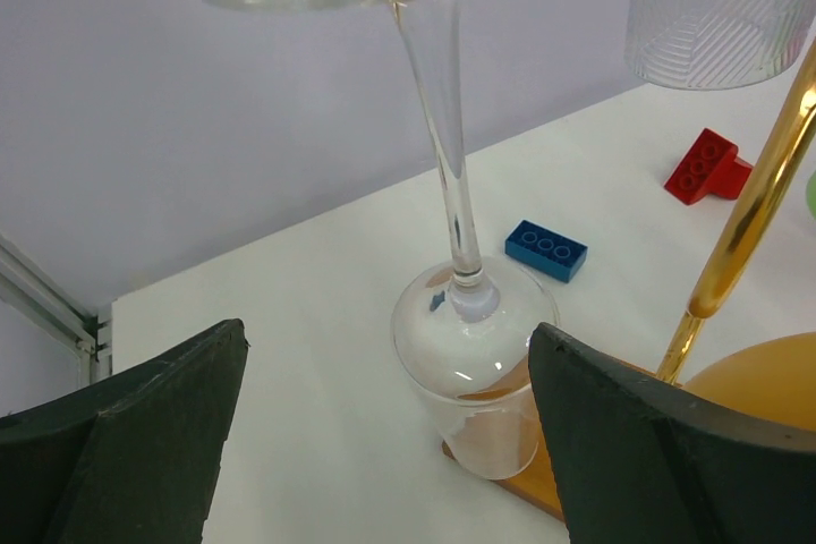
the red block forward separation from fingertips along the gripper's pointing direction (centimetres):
27.4
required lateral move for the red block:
right
